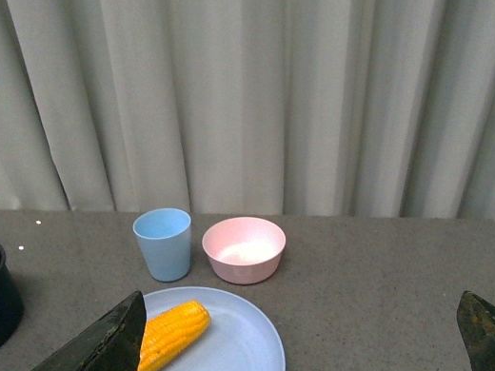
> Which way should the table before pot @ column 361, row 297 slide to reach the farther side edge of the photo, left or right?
left
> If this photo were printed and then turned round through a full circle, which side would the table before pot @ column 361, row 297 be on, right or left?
right
